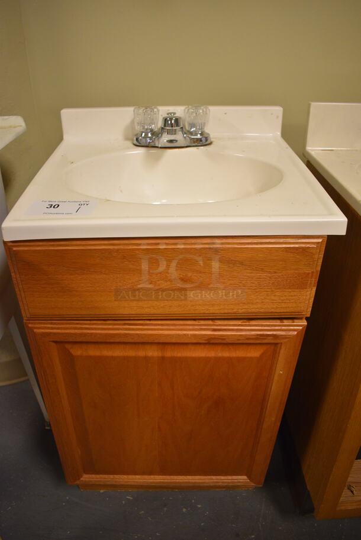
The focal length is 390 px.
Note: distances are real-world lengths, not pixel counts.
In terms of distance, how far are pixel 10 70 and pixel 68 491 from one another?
39.1 inches

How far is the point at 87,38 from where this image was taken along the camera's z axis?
87 cm

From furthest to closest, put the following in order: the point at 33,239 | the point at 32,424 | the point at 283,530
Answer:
1. the point at 32,424
2. the point at 283,530
3. the point at 33,239

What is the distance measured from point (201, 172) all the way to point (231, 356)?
394mm

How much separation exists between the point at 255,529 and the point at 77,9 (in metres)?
1.22

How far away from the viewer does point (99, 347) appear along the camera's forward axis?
68 cm

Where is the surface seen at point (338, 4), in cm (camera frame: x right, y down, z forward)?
(35, -58, 85)

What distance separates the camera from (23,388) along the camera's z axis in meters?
1.25

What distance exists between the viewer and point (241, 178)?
0.81m

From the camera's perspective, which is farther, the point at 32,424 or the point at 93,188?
the point at 32,424

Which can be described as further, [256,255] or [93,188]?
[93,188]

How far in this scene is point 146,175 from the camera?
0.84m

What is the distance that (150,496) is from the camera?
3.12 feet

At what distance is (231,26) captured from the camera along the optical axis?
87cm

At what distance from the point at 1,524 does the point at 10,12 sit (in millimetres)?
1128

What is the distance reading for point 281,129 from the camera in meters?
0.99

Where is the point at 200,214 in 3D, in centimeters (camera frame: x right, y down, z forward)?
(3, -8, 56)

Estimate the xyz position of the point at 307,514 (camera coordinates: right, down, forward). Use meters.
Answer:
(0.30, 0.57, 0.91)

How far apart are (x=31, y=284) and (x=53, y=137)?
1.72ft

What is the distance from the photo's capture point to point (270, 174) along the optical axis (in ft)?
2.49

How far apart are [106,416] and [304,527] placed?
1.75 ft

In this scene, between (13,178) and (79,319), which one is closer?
(79,319)

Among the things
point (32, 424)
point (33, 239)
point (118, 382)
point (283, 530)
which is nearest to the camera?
point (33, 239)
